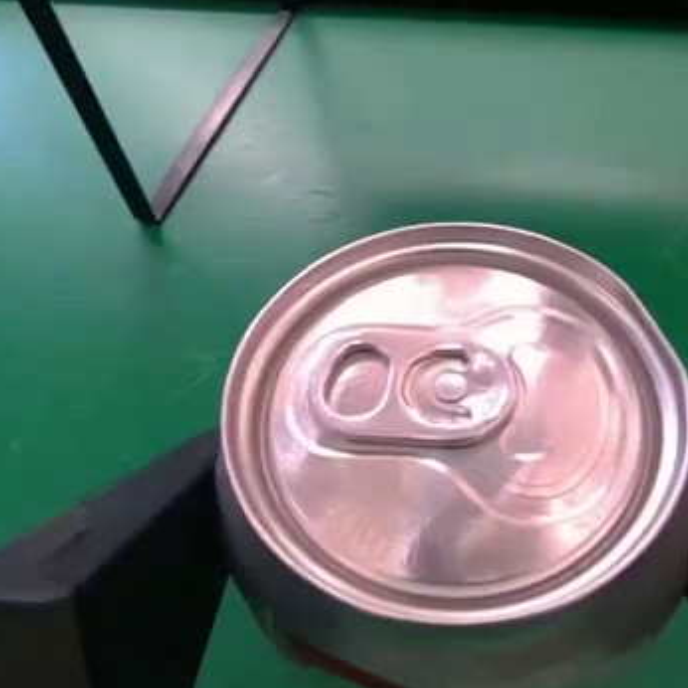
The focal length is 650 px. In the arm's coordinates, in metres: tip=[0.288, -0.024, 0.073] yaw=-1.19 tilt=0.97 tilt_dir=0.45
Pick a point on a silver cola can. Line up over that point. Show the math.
Silver cola can: at (458, 478)
Spot straight below the gripper: (464, 459)
Error right in the image ~ 0.000 m
Error up in the image ~ -0.016 m
Image right, in the arm's axes = (cos(yaw), sin(yaw)) = (cos(-1.19), sin(-1.19)) = (0.372, -0.928)
Image up, in the arm's axes = (-sin(yaw), cos(yaw)) = (0.928, 0.372)
Move = error right * image right + error up * image up = 0.000 * (0.372, -0.928) + (-0.016) * (0.928, 0.372) = (-0.015, -0.006) m
Target = tip + move = (0.288, -0.024) + (-0.015, -0.006) = (0.273, -0.030) m
Length of the move = sqrt((-0.015)**2 + (-0.006)**2) = 0.016 m
Lined up to begin with (within 0.02 m)? 0.016 < 0.02, so yes
